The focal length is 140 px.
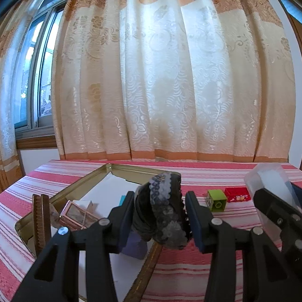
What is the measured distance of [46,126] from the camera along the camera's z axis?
638 mm

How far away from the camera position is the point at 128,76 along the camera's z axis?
415mm

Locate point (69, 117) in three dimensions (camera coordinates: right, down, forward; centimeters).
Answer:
(-32.4, -13.5, 48.5)

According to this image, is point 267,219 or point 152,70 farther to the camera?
point 152,70

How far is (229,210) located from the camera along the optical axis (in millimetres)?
237

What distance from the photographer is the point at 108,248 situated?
0.062 meters

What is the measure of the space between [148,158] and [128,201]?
0.419m

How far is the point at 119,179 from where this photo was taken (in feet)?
1.175

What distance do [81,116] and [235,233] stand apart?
55.1cm

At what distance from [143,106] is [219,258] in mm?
457

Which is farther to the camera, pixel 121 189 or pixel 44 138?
pixel 44 138

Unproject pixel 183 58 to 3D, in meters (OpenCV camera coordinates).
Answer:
(0.104, -0.309, 0.393)

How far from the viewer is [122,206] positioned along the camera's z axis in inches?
3.76

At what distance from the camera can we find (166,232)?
0.301 feet

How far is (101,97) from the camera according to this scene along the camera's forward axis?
1.491 ft

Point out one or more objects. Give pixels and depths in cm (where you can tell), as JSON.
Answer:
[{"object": "gold-edged tray", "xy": [87, 179], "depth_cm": 29.6}, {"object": "red box", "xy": [237, 195], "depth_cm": 25.6}, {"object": "wooden comb", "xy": [40, 223]}, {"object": "dark hair clip", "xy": [164, 209], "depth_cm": 10.4}, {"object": "pink box", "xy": [78, 215], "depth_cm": 16.8}, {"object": "green block", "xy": [217, 200], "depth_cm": 23.4}]

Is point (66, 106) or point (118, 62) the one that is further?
point (66, 106)

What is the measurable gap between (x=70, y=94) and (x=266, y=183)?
1.969ft
